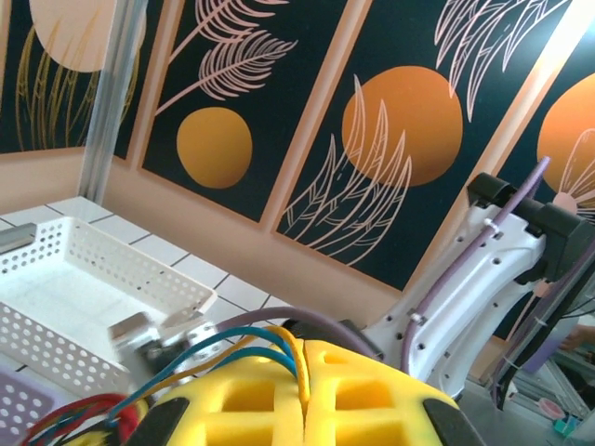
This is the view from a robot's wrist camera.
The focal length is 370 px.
Query: Along the viewing direction, how far away is the point at (179, 111)?
Result: 0.797 m
Query: Report the depth value at the point at (218, 220).
Result: 0.847 m
Query: Quick check: how far is the point at (362, 216) from the point at (33, 151)?
Result: 0.659 m
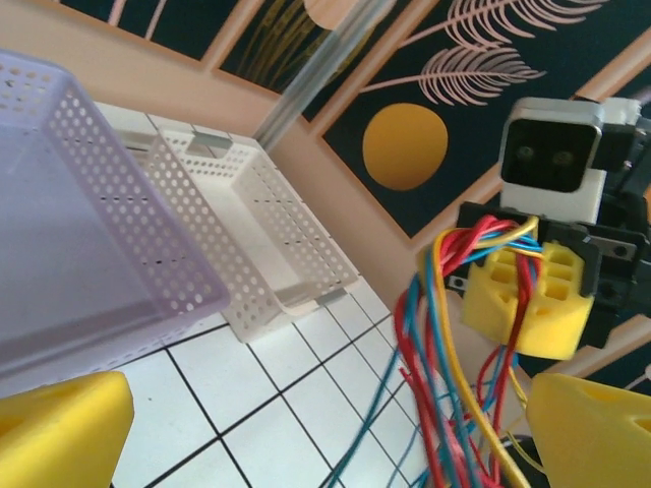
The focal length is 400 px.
Query: Along the viewing direction, how far away is the point at (211, 34)?
Result: 0.646 m
Query: Report the depth value at the point at (344, 458).
Result: 0.451 m
Query: Quick check: how far is the point at (83, 280) from the point at (371, 375)?
Result: 0.411 m
